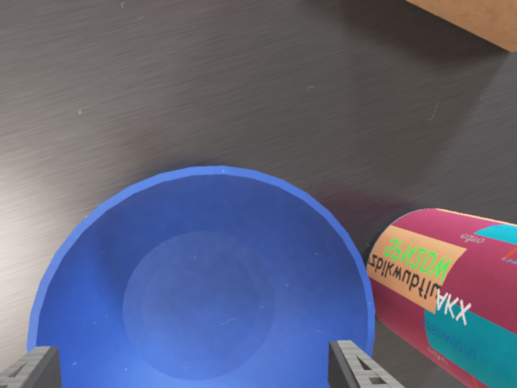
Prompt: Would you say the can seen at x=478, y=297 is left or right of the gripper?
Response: right

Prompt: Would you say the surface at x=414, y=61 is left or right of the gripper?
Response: right

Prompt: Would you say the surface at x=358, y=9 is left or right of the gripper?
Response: right

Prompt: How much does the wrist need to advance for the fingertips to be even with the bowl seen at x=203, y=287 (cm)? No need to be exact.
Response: ~6 centimetres

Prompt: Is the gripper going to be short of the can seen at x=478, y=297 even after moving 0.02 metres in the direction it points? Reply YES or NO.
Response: NO

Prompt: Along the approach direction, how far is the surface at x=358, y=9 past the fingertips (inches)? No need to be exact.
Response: ~4 inches

